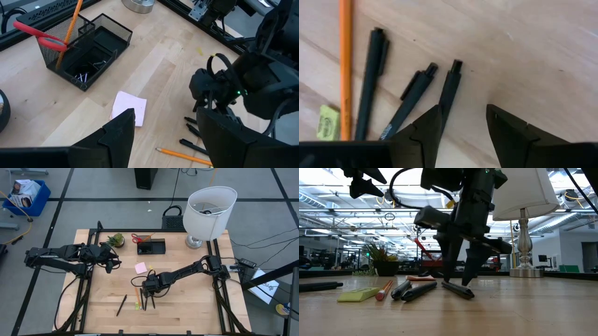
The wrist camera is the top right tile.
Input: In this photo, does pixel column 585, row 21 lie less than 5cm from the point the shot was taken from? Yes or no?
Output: No.
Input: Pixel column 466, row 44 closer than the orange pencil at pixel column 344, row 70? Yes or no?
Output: Yes.
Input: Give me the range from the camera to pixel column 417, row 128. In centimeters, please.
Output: 6.9cm.
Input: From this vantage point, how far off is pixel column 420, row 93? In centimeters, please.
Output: 11.3cm.
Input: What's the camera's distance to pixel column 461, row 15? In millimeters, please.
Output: 98mm.
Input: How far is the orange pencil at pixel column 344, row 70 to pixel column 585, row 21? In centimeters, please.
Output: 17.2cm.
